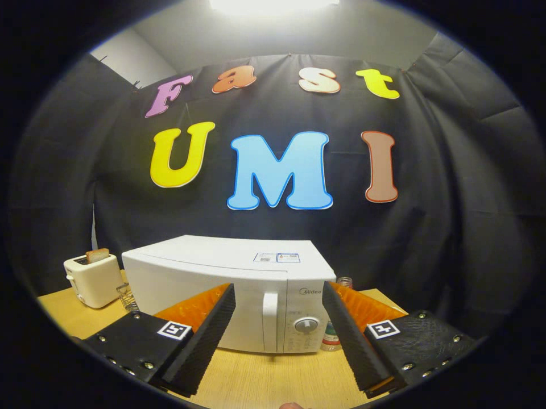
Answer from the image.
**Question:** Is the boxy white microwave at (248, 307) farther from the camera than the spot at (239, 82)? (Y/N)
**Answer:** N

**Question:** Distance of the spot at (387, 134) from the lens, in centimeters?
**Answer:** 56.7 centimeters

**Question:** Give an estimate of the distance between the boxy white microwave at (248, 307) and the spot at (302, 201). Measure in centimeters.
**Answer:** 41.0 centimeters

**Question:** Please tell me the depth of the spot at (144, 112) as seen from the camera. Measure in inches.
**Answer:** 28.6 inches

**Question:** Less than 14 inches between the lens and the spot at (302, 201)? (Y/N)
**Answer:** N

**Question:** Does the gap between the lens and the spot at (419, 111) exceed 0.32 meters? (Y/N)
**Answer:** Y

